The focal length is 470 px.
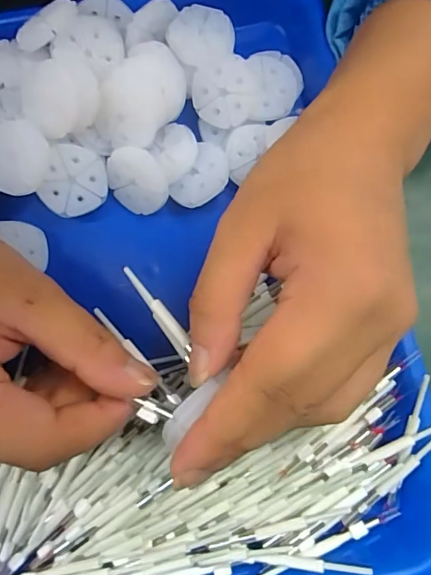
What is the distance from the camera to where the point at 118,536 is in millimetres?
236

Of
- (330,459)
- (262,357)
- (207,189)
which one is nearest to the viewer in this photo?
(262,357)

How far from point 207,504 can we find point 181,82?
0.711 ft

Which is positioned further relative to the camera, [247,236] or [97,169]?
[97,169]

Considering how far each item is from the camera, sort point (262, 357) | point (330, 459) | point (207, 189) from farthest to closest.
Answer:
point (207, 189) > point (330, 459) > point (262, 357)

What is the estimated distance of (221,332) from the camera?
0.176 m

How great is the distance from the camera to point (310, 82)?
0.287 metres

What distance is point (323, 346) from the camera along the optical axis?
15.8 cm

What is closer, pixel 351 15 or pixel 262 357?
pixel 262 357

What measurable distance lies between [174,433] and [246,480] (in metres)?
0.075

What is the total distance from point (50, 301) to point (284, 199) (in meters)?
0.101

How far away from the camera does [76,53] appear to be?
0.255m

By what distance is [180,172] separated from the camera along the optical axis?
261 mm

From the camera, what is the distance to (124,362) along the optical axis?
7.39 inches

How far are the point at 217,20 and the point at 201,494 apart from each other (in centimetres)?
25.7

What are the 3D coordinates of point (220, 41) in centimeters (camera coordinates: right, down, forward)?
(0.3, -14.2, 26.2)

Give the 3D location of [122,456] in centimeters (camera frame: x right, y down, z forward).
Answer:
(-4.5, 8.2, 24.2)

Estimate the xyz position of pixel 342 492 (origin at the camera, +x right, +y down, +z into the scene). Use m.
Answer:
(0.060, 0.095, 0.228)

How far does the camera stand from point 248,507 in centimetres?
23.1

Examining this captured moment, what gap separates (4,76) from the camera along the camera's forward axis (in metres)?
0.256

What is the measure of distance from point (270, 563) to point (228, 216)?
6.39 inches

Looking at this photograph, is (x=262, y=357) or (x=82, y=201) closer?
(x=262, y=357)

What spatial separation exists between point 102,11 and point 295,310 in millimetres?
216
